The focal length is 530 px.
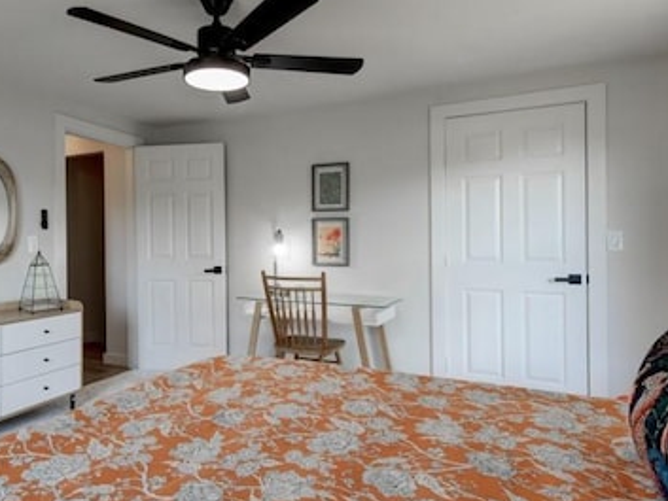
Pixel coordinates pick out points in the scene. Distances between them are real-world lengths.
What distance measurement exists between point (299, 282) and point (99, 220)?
282 centimetres

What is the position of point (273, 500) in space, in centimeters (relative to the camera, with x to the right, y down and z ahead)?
(-12, 48, 101)

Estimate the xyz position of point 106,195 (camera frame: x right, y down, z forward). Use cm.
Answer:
(-207, -50, 452)

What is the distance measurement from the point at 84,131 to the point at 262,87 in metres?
1.40

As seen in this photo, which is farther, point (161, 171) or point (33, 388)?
point (161, 171)

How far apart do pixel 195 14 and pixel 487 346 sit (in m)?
2.76

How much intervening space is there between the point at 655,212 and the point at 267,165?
2569 millimetres

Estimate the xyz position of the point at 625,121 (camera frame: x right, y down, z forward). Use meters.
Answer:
(1.69, -0.77, 3.50)

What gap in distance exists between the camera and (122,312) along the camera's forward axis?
4.47 metres

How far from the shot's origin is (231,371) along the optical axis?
1967mm

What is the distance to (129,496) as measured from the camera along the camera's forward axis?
0.98 metres

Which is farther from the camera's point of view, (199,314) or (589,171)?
(199,314)

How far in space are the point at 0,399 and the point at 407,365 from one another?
8.76ft

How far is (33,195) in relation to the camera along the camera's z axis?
3.29 metres

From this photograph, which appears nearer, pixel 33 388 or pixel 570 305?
pixel 33 388

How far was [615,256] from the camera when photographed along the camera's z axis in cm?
354

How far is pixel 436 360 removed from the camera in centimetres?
387

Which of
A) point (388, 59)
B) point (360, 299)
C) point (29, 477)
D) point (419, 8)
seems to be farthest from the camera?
point (360, 299)

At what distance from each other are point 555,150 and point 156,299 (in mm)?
3140

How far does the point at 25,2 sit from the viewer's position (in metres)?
2.13

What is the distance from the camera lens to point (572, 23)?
2.85m

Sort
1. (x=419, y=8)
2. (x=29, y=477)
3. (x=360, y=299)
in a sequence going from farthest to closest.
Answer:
(x=360, y=299) > (x=419, y=8) > (x=29, y=477)

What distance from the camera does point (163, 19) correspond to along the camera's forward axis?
94.5 inches
